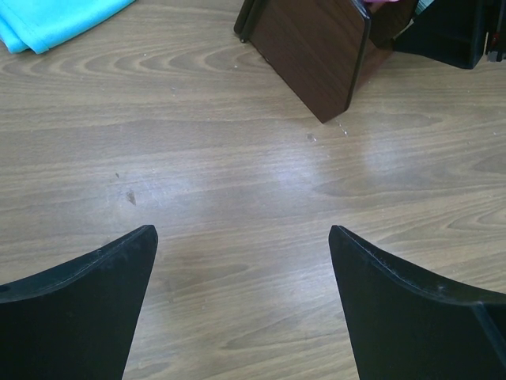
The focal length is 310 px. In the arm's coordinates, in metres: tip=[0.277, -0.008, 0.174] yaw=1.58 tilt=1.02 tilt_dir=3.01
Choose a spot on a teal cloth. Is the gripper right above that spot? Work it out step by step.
Teal cloth: at (37, 25)
Going straight down, the gripper lands at: (211, 233)
Gap right in the image ≈ -0.156 m
Gap up in the image ≈ 0.178 m
Image right, in the arm's axes = (cos(yaw), sin(yaw)) = (cos(1.58), sin(1.58)) = (-0.009, 1.000)
Image up, in the arm's axes = (-sin(yaw), cos(yaw)) = (-1.000, -0.009)
Move = gap right × image right + gap up × image up = -0.156 × (-0.009, 1.000) + 0.178 × (-1.000, -0.009) = (-0.177, -0.158) m
New position = tip + move = (0.277, -0.008) + (-0.177, -0.158) = (0.100, -0.166) m
Length of the move = √((-0.177)² + (-0.158)²) = 0.237 m
Lined up (within 0.02 m)? 0.237 ≥ 0.02, so no
